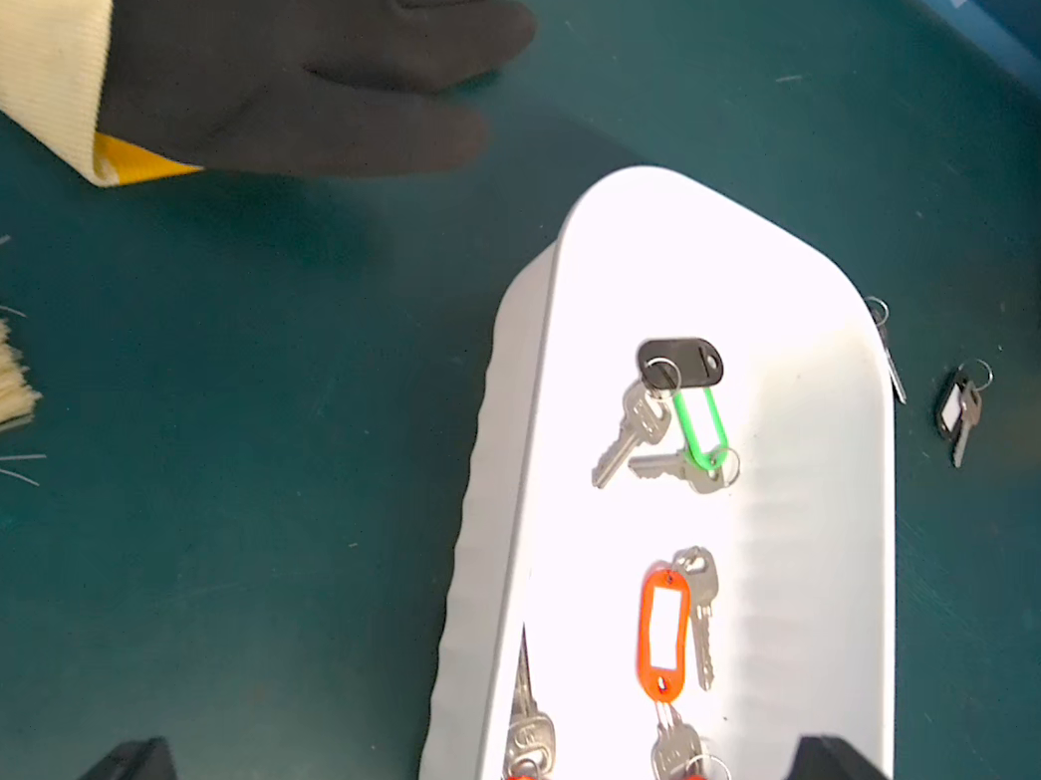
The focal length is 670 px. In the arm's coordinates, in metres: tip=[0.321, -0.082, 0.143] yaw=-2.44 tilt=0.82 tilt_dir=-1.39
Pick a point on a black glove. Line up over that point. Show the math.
Black glove: at (225, 11)
Spot straight below the gripper: (289, 620)
Gap right in the picture ≈ -0.034 m
Gap up in the picture ≈ 0.173 m
Picture right, in the arm's axes = (cos(yaw), sin(yaw)) = (cos(-2.44), sin(-2.44)) = (-0.764, -0.645)
Picture up, in the arm's axes = (-sin(yaw), cos(yaw)) = (0.645, -0.764)
Move = gap right × picture right + gap up × picture up = -0.034 × (-0.764, -0.645) + 0.173 × (0.645, -0.764) = (0.138, -0.110) m
New position = tip + move = (0.321, -0.082) + (0.138, -0.110) = (0.459, -0.192) m
Distance to move = √(0.138² + (-0.110)²) = 0.176 m
Lined up before the move (within 0.02 m)? 0.176 ≥ 0.02, so no
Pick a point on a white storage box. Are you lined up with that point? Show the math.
White storage box: at (557, 551)
Spot straight below the gripper: (289, 620)
Gap right in the picture ≈ 0.097 m
Gap up in the picture ≈ 0.017 m
Picture right, in the arm's axes = (cos(yaw), sin(yaw)) = (cos(-2.44), sin(-2.44)) = (-0.764, -0.645)
Picture up, in the arm's axes = (-sin(yaw), cos(yaw)) = (0.645, -0.764)
Move = gap right × picture right + gap up × picture up = 0.097 × (-0.764, -0.645) + 0.017 × (0.645, -0.764) = (-0.063, -0.076) m
New position = tip + move = (0.321, -0.082) + (-0.063, -0.076) = (0.258, -0.158) m
Distance to move = √((-0.063)² + (-0.076)²) = 0.099 m
Lined up (within 0.02 m)? 0.099 ≥ 0.02, so no
